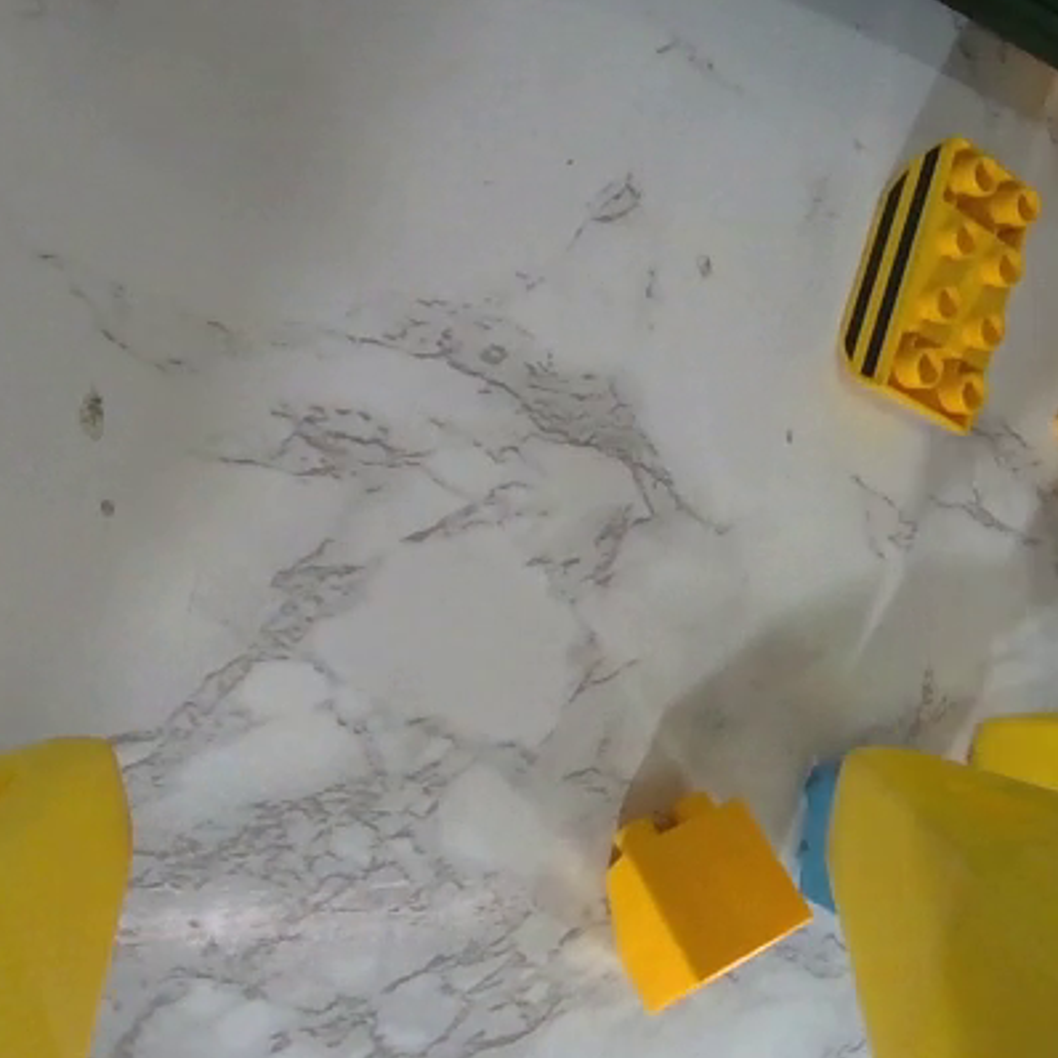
I'm curious how wide the yellow lego located at [942, 253] is. [cm] Reply in plain English. -> Edge to edge, the yellow lego located at [942, 253] spans 3.6 cm.
Length of the yellow lego located at [942, 253] (longest side), in cm? Reply in plain English. -> The longest visible dimension of the yellow lego located at [942, 253] is 6.0 cm.
